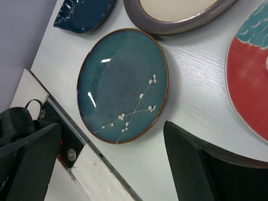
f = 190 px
Question: which way to nudge the arm for the blossom-painted teal plate at x=122, y=85, left or right
Answer: Relative to the end effector, the blossom-painted teal plate at x=122, y=85 falls on the right.

Question: 100 millimetres forward along the gripper axis — would that still leave it short of the blossom-painted teal plate at x=122, y=85? Return a boolean.
Answer: True

